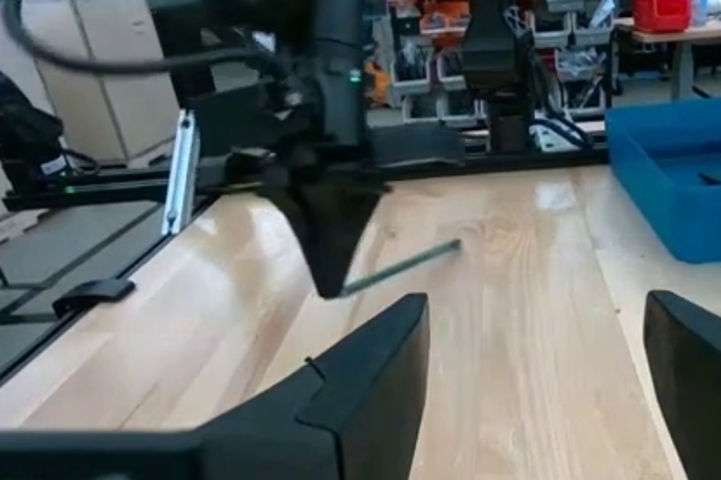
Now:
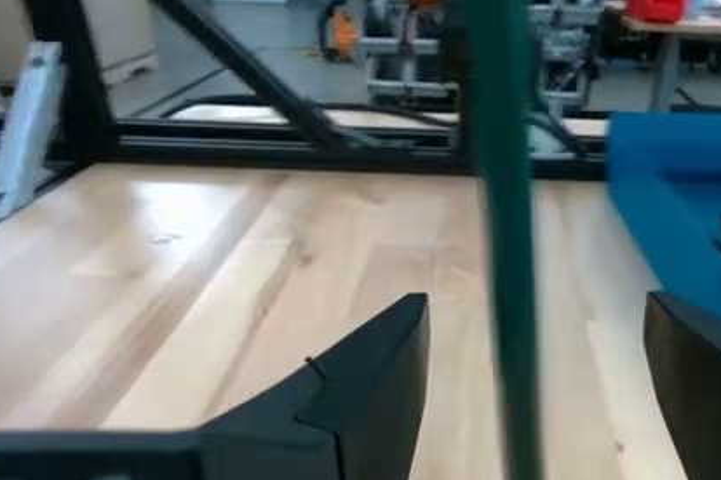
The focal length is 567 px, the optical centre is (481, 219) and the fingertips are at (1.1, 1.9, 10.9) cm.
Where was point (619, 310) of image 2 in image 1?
[624, 245]
